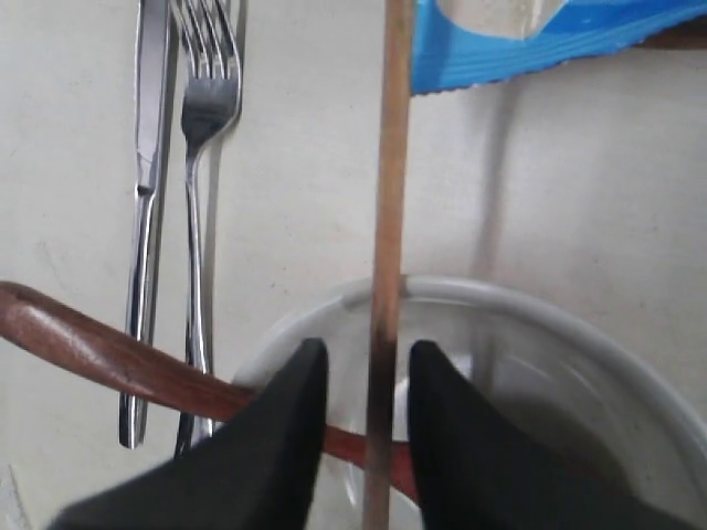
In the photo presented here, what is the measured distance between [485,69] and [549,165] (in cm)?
4.8

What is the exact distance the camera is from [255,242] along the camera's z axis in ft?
0.671

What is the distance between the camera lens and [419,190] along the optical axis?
0.575ft

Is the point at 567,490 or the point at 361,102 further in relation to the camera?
the point at 361,102

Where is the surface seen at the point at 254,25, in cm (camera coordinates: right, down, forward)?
(-3.5, -7.8, 19.6)

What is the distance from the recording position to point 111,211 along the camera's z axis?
234 millimetres

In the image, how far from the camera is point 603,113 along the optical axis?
0.495 ft

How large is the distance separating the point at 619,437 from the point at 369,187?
0.104 meters

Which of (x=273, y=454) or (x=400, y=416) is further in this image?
(x=400, y=416)

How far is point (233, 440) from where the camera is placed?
7.5cm

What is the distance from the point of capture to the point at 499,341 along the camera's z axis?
163mm

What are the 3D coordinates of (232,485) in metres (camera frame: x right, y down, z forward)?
(-0.014, 0.028, 0.062)

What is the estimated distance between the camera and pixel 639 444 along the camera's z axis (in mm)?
148

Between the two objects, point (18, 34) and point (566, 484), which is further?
point (18, 34)

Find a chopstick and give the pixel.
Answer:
[389,166]

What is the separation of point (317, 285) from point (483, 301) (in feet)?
0.199

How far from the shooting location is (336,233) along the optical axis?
7.46 inches
